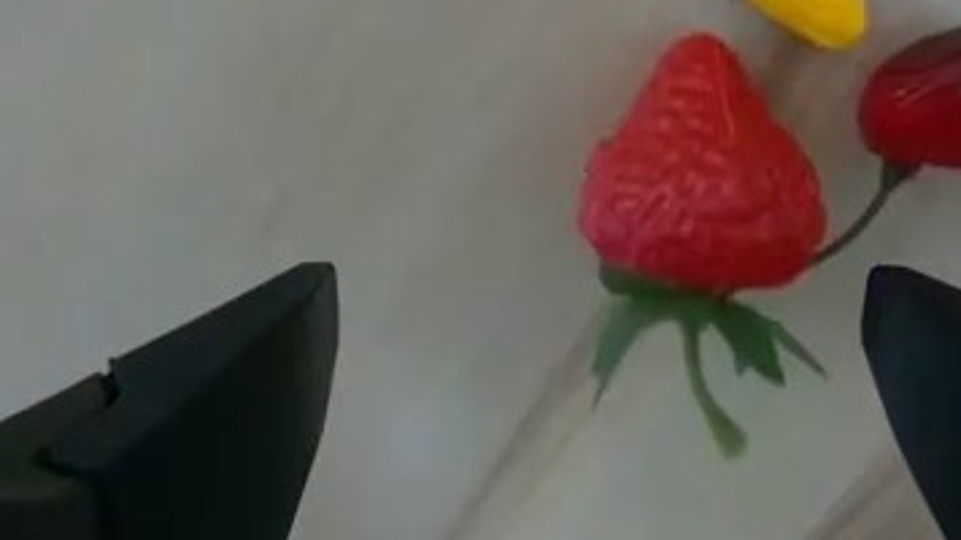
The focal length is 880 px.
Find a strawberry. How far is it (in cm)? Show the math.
Position in the image: (700, 209)
Endpoints: (589, 241), (815, 246)
Size in the image = √((815 − 589)² + (246 − 241)²) = 226 px
Real size ≈ 2.9 cm
Distance = focal length × real size ÷ size in the image = 880 × 2.9 ÷ 226 = 11.3 cm
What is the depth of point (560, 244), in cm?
13.9
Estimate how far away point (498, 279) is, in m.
0.141
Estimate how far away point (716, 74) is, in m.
0.116
